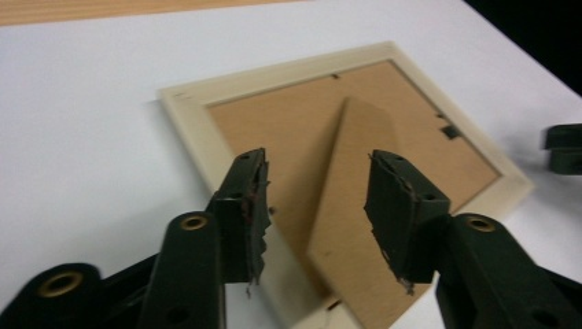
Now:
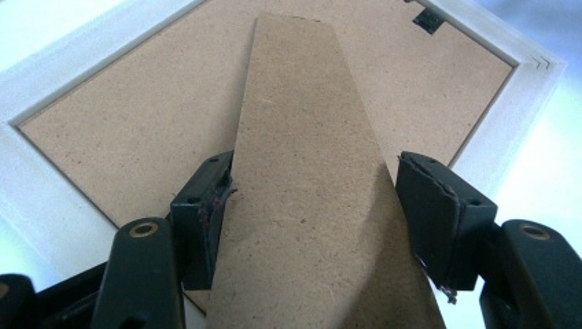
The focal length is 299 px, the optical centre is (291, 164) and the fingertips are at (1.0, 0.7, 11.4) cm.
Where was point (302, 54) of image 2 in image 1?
[372, 125]
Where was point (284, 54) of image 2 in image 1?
[362, 122]
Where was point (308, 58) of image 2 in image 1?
[375, 128]
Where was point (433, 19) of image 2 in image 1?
[453, 132]
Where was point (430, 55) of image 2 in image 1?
[447, 152]
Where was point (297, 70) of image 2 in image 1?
[368, 132]
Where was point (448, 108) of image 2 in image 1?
[451, 185]
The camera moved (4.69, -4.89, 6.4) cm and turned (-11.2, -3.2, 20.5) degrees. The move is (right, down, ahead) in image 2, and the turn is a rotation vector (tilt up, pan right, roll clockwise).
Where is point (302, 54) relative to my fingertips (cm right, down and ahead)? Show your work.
Same point in image 1: (372, 125)
Lens distortion: small
Without the rotation = (372, 125) rotated by (11.2, 3.2, -20.5) degrees = (364, 32)
Parallax in x = 364 - 302 = 62 px
Pixels from centre = 364 - 291 = 73 px
Depth = (focal length * move right - pixels from centre * move ahead) / parallax = (299 * 4.69 - 73 * 6.4) / 62 = (1402.31 - 467.2) / 62 = 935.11 / 62 = 15.1 cm
Right of the camera = (x - centre x) * depth / focal length = (302 - 291) * 15.1 / 299 = 0.6 cm
Down from the camera = (y - centre y) * depth / focal length = (54 - 164) * 15.1 / 299 = -5.6 cm
Offset = (right, down, depth) - fingertips = (0.6, -5.6, 15.1) - (1.0, 0.7, 11.4) = (-0.4, -6.3, 3.7) cm
Between the fingers? no
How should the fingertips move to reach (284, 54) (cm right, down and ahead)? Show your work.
Same point in image 1: (362, 122)
Lens distortion: small
Without the rotation = (362, 122) rotated by (11.2, 3.2, -20.5) degrees = (353, 33)
Parallax in x = 353 - 284 = 69 px
Pixels from centre = 353 - 291 = 62 px
Depth = (focal length * move right - pixels from centre * move ahead) / parallax = (299 * 4.69 - 62 * 6.4) / 69 = (1402.31 - 396.8) / 69 = 1005.51 / 69 = 14.6 cm
Right of the camera = (x - centre x) * depth / focal length = (284 - 291) * 14.6 / 299 = -0.3 cm
Down from the camera = (y - centre y) * depth / focal length = (54 - 164) * 14.6 / 299 = -5.4 cm
Offset = (right, down, depth) - fingertips = (-0.3, -5.4, 14.6) - (1.0, 0.7, 11.4) = (-1.3, -6.1, 3.2) cm
Between the fingers? no
